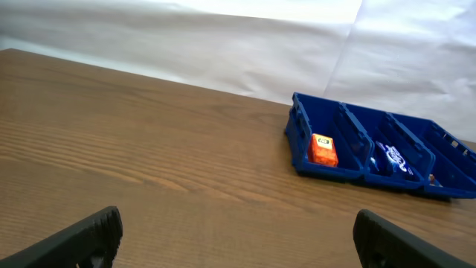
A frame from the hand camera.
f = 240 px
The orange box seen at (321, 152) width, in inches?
1.7 in
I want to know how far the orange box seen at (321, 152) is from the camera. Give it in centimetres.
37.8 cm
